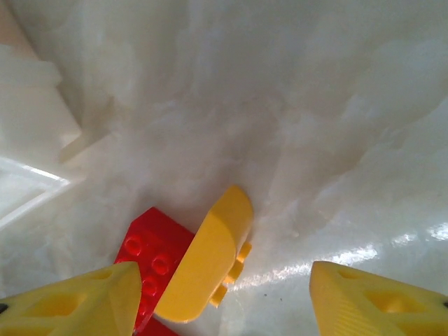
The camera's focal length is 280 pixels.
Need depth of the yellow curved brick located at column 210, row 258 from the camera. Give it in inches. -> Looks like 4.3 in.
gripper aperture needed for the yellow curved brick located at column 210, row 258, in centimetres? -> Around 1.9 cm, I'd say.
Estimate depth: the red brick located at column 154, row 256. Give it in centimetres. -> Its depth is about 13.2 cm.
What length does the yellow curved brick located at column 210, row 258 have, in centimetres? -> Roughly 6.7 cm at its longest.
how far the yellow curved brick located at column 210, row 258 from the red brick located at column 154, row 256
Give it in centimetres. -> 3.7 cm or so.
